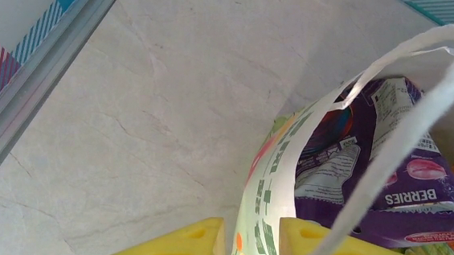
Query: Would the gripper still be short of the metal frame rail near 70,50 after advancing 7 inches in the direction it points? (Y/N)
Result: Y
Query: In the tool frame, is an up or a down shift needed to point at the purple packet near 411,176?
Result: Go down.
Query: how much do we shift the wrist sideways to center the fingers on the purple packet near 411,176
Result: About 8 centimetres to the right, I think.
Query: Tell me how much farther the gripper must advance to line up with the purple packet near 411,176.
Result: 6 centimetres more.
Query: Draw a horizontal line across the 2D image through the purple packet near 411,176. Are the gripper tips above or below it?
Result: In the 2D image, the gripper tips are below the purple packet near 411,176.
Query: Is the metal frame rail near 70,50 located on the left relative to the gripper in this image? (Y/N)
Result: Y
